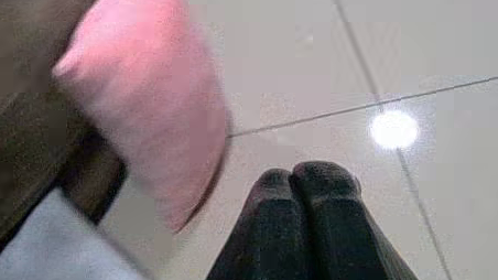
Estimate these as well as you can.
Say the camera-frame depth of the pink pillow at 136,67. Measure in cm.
56.0
